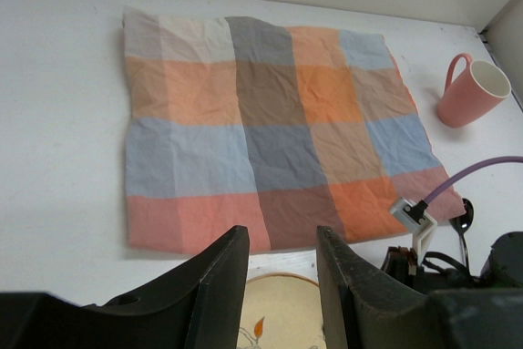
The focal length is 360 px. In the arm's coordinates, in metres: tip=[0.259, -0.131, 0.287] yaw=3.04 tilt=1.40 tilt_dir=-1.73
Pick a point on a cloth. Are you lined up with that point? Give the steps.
Cloth: pixel (280, 131)
Where the gripper would land, going straight down: (211, 327)
Gap right in the image ≈ 0.067 m
Gap up in the image ≈ 0.265 m
Image right, in the arm's axes = (cos(yaw), sin(yaw)) = (cos(3.04), sin(3.04)) = (-0.995, 0.101)
Image up, in the arm's axes = (-sin(yaw), cos(yaw)) = (-0.101, -0.995)
Move = gap right × image right + gap up × image up = 0.067 × (-0.995, 0.101) + 0.265 × (-0.101, -0.995) = (-0.093, -0.257) m
Goal = tip + move = (0.259, -0.131) + (-0.093, -0.257) = (0.166, -0.388) m
Distance to move = √((-0.093)² + (-0.257)²) = 0.273 m
Lined up (within 0.02 m)? 0.273 ≥ 0.02, so no
